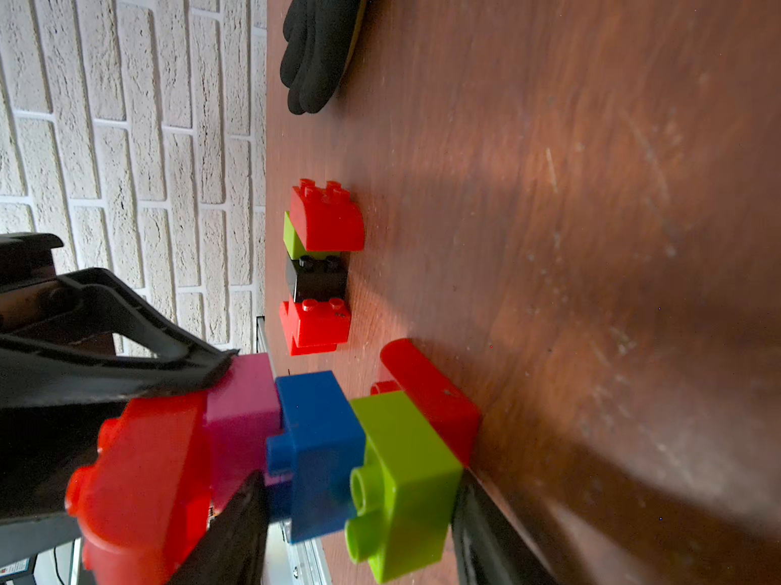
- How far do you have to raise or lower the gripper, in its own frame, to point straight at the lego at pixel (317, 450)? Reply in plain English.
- Estimate: 1.7 centimeters up.
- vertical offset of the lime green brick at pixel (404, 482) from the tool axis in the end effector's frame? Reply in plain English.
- Offset is 1.7 centimeters up.
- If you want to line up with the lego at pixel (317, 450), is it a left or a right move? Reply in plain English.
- Left!
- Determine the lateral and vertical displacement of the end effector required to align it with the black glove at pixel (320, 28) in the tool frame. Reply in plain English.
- You'd move 2.1 centimeters left and 12.2 centimeters up.
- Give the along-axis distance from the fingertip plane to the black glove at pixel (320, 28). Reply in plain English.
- Close to 13.3 centimeters.
